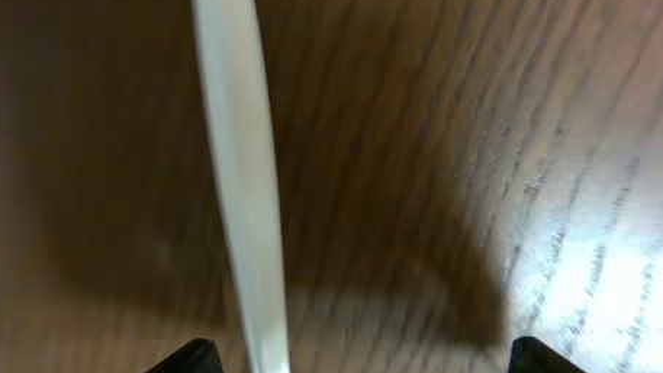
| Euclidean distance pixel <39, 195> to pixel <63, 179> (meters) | 0.007 |
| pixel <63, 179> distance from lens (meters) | 0.100 |
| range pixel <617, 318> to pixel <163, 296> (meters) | 0.097 |
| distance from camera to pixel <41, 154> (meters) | 0.099 |
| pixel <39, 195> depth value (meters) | 0.102 |
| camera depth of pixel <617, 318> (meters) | 0.093 |
